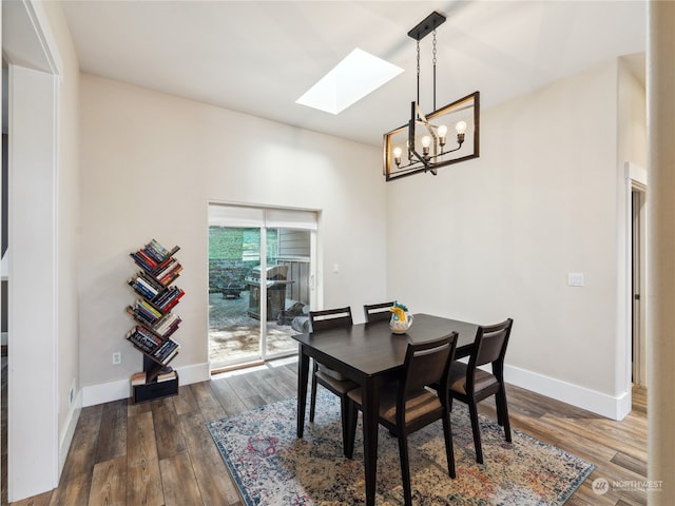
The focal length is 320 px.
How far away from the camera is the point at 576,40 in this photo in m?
2.53

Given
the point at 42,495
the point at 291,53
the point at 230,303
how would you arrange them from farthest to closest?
the point at 230,303, the point at 291,53, the point at 42,495

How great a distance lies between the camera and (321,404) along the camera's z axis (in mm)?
2998

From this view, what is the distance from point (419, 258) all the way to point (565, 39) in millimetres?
2781

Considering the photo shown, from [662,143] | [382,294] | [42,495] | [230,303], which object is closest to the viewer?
[662,143]

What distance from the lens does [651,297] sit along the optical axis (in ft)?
1.92

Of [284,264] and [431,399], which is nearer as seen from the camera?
[431,399]

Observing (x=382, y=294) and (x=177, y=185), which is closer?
(x=177, y=185)

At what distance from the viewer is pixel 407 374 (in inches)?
70.4

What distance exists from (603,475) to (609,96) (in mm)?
2982

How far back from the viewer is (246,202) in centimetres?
389

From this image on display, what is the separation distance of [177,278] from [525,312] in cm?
372

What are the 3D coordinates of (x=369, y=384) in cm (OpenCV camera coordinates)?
(18, 73, 178)

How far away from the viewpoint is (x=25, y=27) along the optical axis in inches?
62.2

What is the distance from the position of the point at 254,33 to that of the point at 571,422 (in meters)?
4.10

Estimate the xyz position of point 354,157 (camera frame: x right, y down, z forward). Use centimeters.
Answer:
(26, -145, 485)

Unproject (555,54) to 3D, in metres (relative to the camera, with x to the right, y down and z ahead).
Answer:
(1.85, -1.68, 2.71)

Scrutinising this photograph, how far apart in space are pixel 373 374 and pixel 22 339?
6.57ft

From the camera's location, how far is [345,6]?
220cm

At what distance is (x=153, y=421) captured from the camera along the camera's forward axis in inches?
106

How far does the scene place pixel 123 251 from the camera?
3146mm

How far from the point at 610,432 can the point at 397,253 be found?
3076 millimetres
